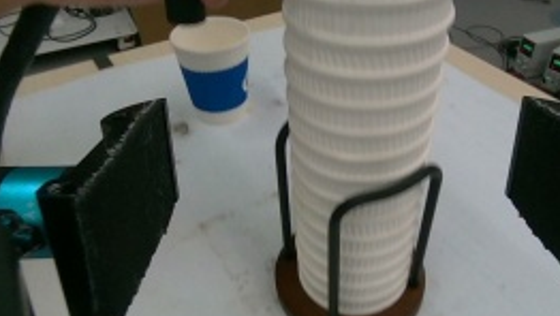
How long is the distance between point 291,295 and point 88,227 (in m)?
0.26

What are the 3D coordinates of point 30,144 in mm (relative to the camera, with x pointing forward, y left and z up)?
(497, 258, 15)

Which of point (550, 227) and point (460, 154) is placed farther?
point (460, 154)

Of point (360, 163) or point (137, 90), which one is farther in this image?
point (137, 90)

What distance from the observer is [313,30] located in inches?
7.53

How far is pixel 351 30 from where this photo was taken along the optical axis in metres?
0.18

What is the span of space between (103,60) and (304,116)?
52.2 cm

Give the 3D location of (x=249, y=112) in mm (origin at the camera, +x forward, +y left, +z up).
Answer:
(517, 33, 51)

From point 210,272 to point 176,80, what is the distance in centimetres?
30.2

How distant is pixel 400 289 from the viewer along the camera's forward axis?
305 mm

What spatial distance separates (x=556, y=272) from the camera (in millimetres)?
330

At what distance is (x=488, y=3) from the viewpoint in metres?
2.38

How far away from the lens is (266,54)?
0.62m

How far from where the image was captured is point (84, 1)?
26.9 centimetres

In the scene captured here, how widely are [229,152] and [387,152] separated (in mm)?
263

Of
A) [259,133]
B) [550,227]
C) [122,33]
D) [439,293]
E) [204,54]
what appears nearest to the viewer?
[550,227]

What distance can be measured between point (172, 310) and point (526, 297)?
248 mm

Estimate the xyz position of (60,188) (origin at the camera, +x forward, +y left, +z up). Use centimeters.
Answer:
(7.1, 3.3, -0.5)

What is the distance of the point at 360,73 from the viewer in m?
0.19

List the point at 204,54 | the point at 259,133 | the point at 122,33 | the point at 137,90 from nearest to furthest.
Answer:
the point at 204,54 < the point at 259,133 < the point at 137,90 < the point at 122,33

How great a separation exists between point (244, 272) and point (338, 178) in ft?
0.50

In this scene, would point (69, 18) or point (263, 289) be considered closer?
point (263, 289)

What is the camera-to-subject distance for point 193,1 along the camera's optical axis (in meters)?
0.26
